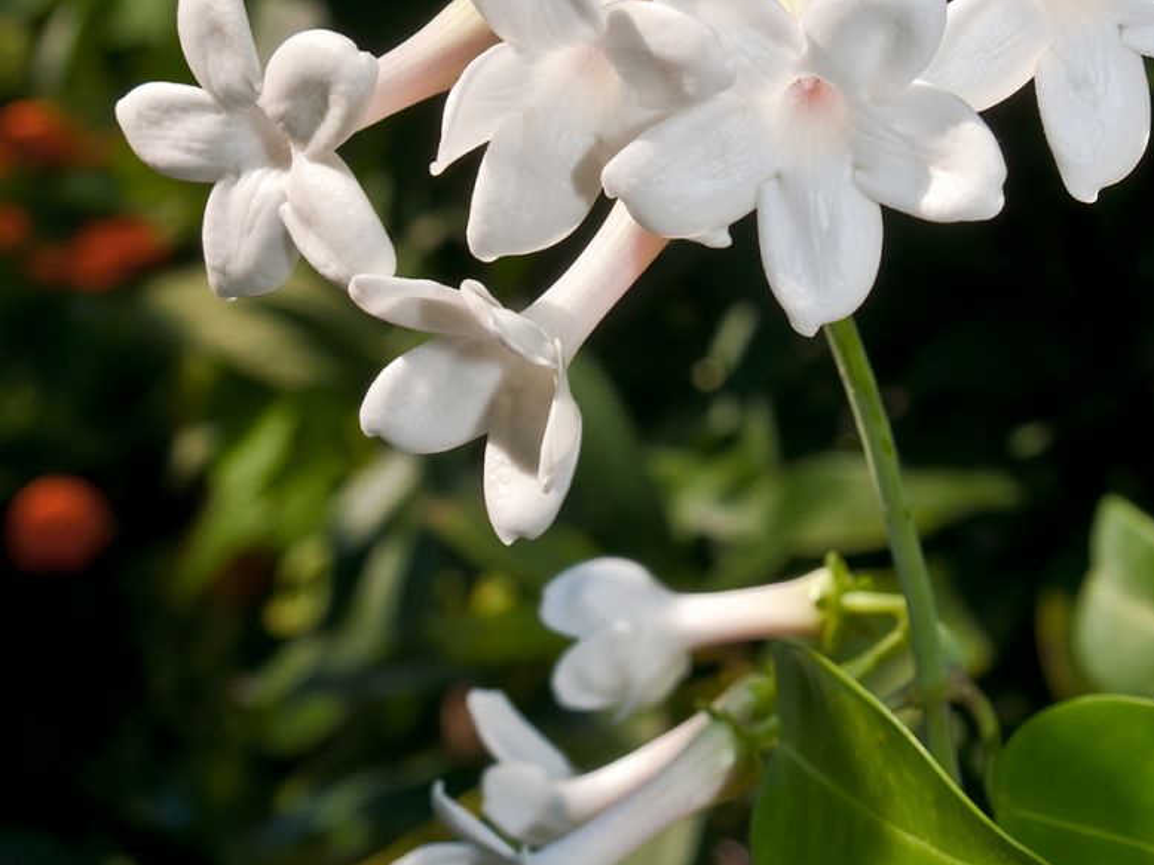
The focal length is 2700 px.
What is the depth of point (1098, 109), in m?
0.333
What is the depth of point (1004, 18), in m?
0.330
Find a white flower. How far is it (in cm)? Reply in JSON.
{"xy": [813, 130], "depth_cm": 33.1}
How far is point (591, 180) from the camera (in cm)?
32.9
